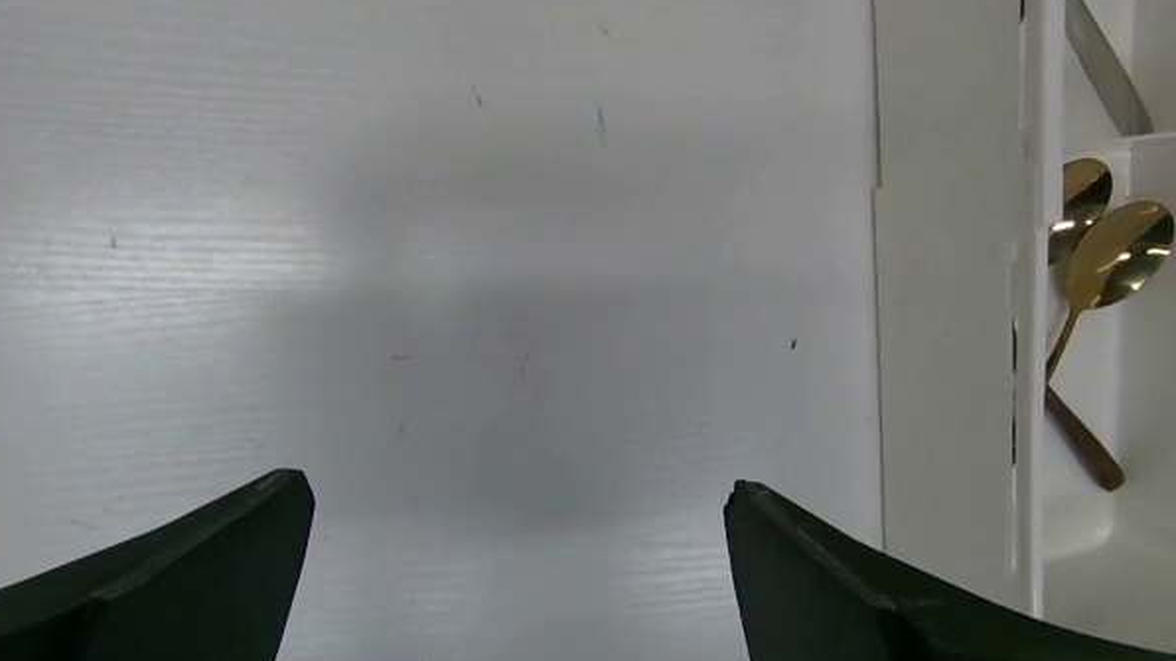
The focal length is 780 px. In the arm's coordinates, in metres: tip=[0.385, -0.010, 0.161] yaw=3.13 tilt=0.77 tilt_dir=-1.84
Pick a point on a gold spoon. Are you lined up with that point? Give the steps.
Gold spoon: at (1117, 251)
Going straight down, the gripper lands at: (438, 397)
Gap right in the image ≈ 0.263 m
Gap up in the image ≈ 0.056 m
Image right, in the arm's axes = (cos(yaw), sin(yaw)) = (cos(3.13), sin(3.13)) = (-1.000, 0.012)
Image up, in the arm's axes = (-sin(yaw), cos(yaw)) = (-0.012, -1.000)
Move = gap right × image right + gap up × image up = 0.263 × (-1.000, 0.012) + 0.056 × (-0.012, -1.000) = (-0.264, -0.053) m
New position = tip + move = (0.385, -0.010) + (-0.264, -0.053) = (0.121, -0.063) m
Distance to move = √((-0.264)² + (-0.053)²) = 0.269 m
Lined up (within 0.02 m)? 0.269 ≥ 0.02, so no
